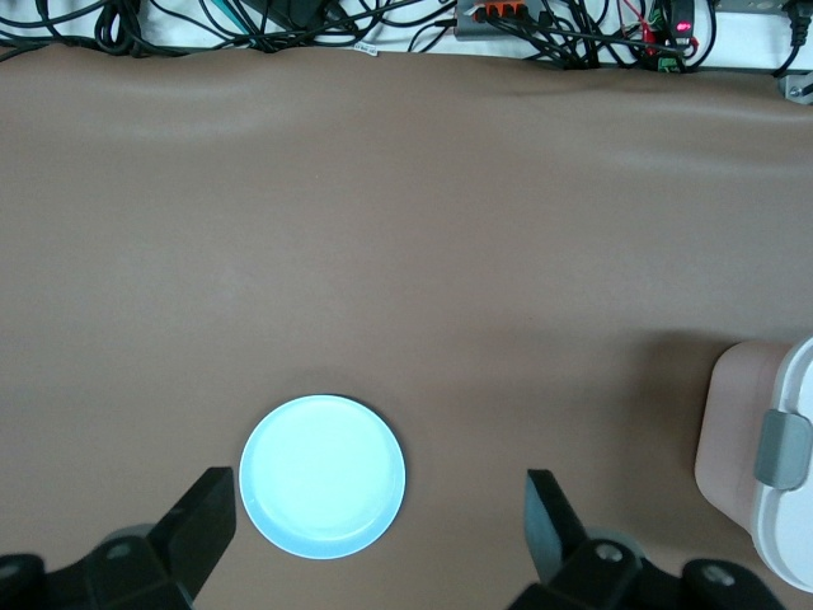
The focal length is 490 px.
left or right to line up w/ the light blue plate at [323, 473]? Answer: Left.
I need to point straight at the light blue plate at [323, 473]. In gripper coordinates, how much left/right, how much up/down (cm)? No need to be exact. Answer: Left: 9 centimeters, then down: 16 centimeters.
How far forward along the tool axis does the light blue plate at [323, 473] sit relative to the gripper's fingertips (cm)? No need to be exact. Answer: About 39 centimeters.
